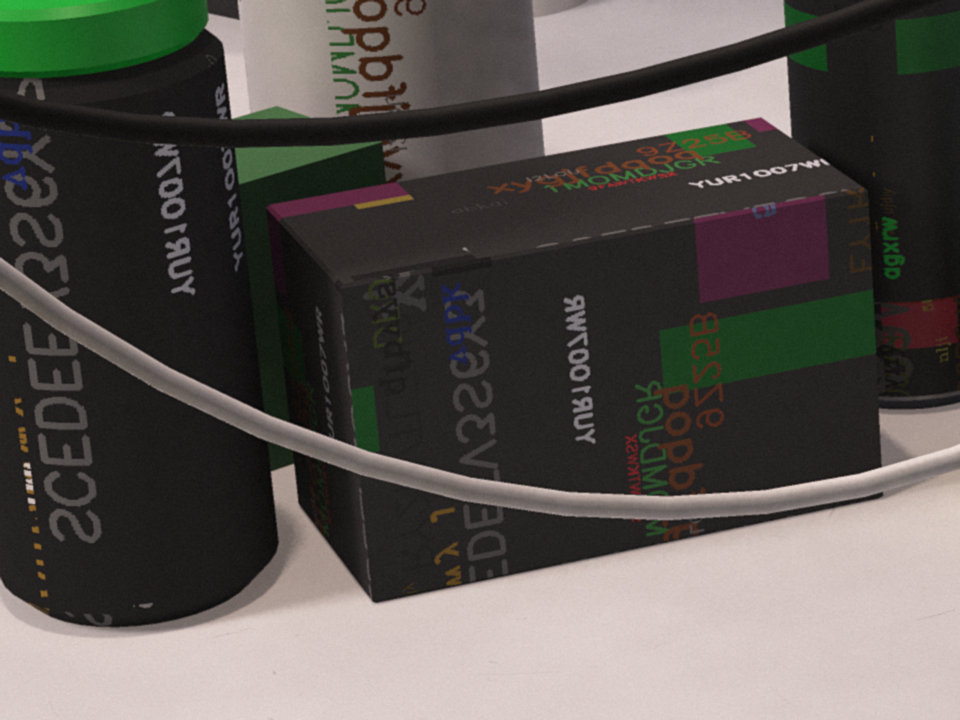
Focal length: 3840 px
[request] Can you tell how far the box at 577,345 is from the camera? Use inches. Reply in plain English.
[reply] Its depth is about 33.6 inches.
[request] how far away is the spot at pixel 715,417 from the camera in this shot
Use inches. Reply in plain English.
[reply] It's about 34.3 inches away.
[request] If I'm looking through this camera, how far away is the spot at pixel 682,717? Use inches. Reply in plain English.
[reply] Somewhere near 31.2 inches.
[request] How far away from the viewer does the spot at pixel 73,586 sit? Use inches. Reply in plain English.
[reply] The spot at pixel 73,586 sits about 33.5 inches away.
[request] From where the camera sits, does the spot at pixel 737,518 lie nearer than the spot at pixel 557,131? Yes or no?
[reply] Yes
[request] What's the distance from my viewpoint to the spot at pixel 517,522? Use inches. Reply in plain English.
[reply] Around 34.0 inches.
